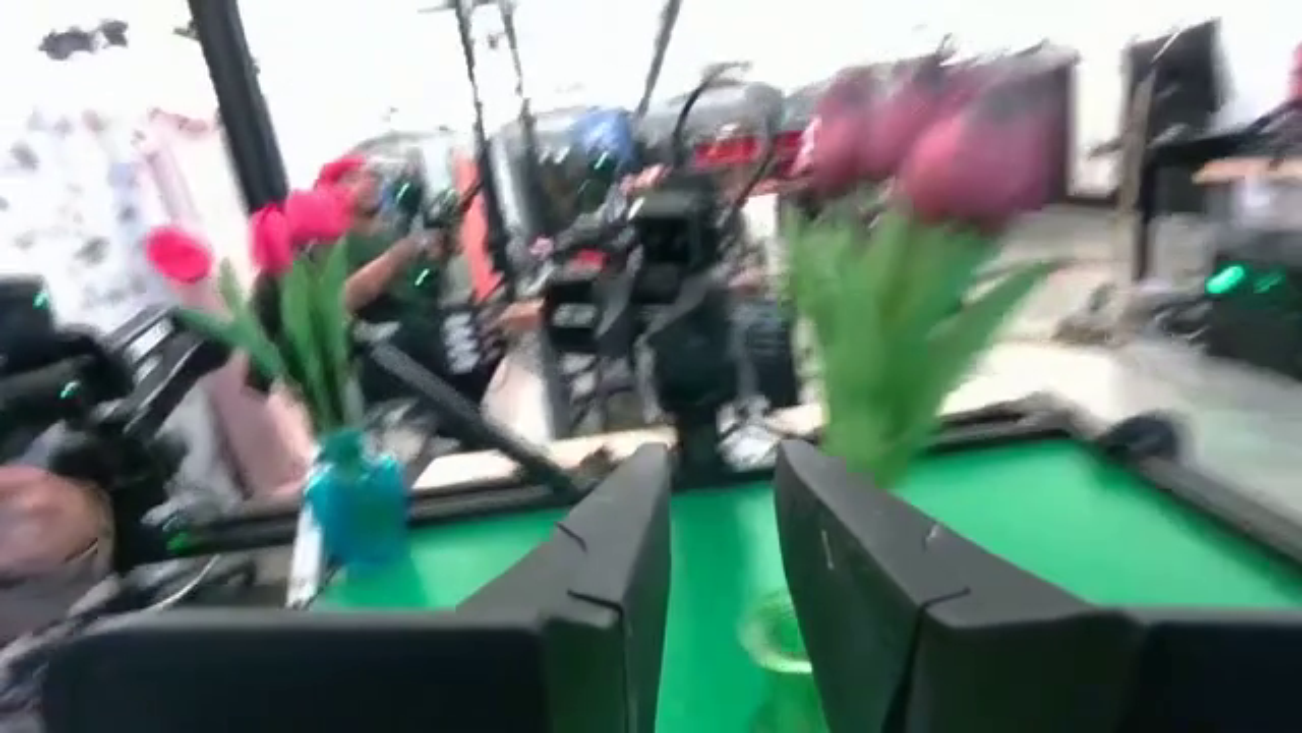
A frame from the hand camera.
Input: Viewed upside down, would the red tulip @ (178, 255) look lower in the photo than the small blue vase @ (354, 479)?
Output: yes
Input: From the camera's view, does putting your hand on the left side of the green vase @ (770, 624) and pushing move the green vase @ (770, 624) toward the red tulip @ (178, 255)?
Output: no
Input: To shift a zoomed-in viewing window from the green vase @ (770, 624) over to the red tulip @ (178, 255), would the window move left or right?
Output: left
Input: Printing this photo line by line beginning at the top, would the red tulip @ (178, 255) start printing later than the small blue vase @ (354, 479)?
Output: no
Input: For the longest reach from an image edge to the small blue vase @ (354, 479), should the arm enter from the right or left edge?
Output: right
